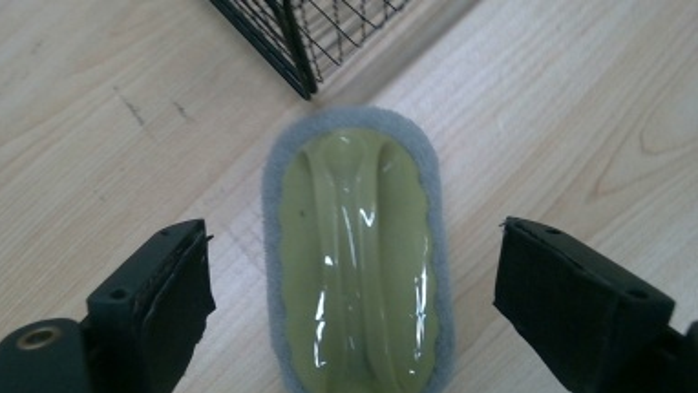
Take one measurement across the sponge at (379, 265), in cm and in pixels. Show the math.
Physical size ≈ 8.6 cm
Edges: (267, 276), (445, 259)
Apparent size = √((445 − 267)² + (276 − 259)²) = 179 px
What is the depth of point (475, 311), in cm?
18.1
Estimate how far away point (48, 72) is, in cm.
22.8
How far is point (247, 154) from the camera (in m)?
0.207
